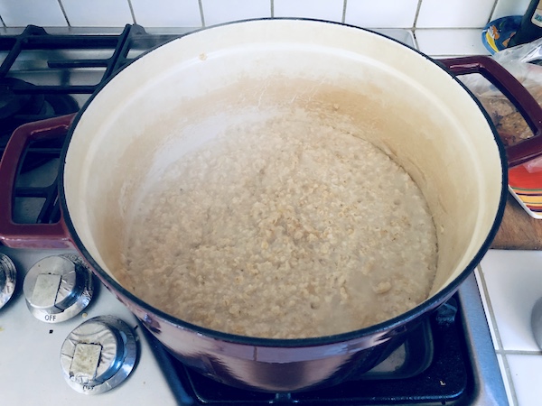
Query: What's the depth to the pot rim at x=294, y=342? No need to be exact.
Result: About 14 inches.
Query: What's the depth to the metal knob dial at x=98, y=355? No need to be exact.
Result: About 18 inches.
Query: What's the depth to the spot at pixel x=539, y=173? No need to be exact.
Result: About 21 inches.
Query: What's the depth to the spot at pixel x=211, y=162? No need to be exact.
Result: About 23 inches.
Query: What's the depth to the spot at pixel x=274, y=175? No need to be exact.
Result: About 22 inches.
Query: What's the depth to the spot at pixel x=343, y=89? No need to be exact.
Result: About 22 inches.
